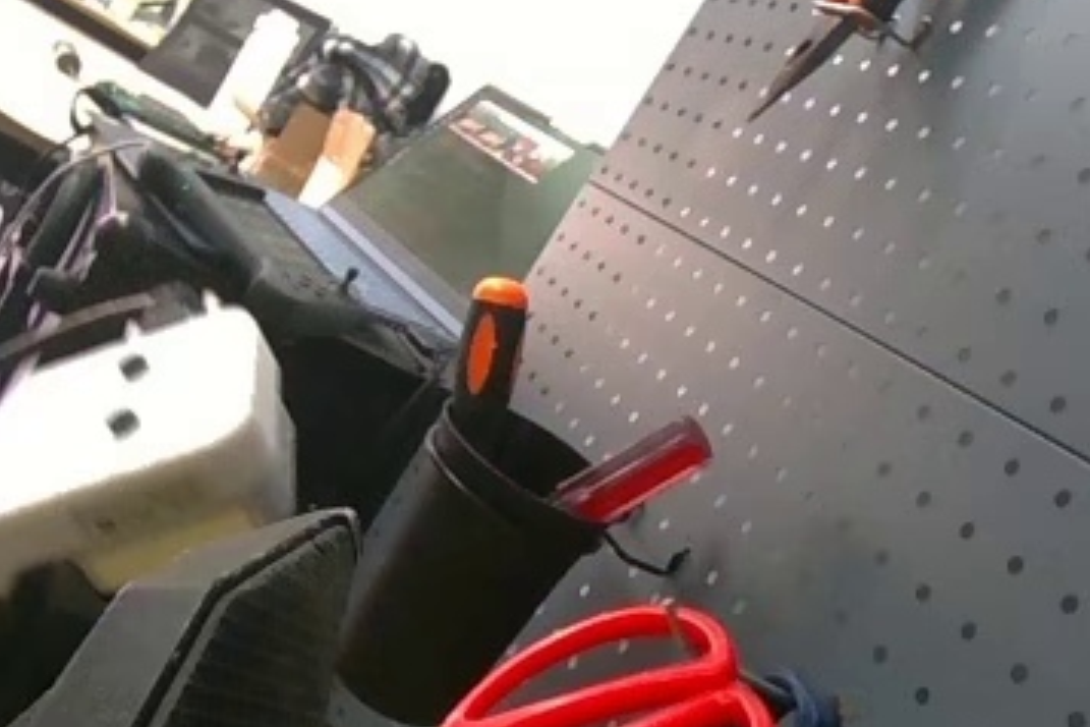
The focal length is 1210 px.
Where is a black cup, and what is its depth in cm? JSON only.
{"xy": [471, 548], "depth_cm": 44.1}
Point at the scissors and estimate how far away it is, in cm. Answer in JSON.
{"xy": [694, 701], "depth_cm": 29.8}
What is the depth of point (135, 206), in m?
0.796
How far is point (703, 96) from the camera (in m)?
0.630
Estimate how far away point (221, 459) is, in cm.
20.9
